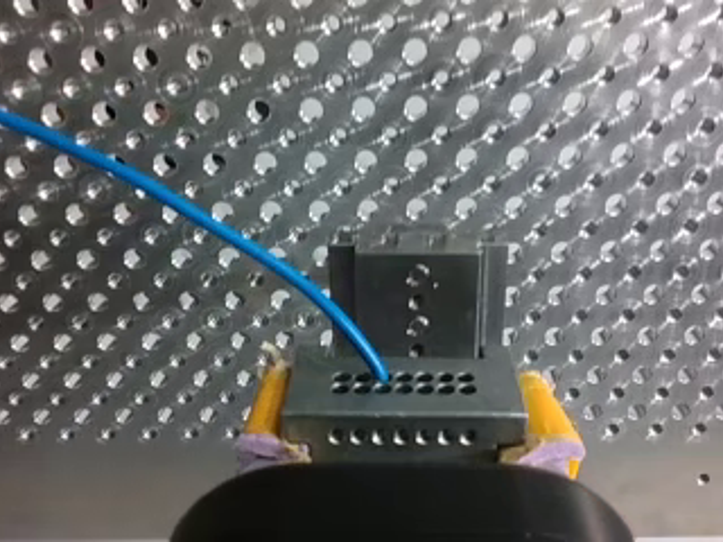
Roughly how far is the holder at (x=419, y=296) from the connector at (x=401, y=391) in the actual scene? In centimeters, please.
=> Approx. 2.5cm
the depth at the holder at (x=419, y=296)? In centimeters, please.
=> Approx. 14.4cm
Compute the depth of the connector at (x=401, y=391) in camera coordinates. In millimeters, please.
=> Approx. 127mm
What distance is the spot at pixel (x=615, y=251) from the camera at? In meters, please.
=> Approx. 0.281m
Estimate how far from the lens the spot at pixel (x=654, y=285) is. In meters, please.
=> Approx. 0.286m
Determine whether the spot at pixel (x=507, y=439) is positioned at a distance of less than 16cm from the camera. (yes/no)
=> Yes
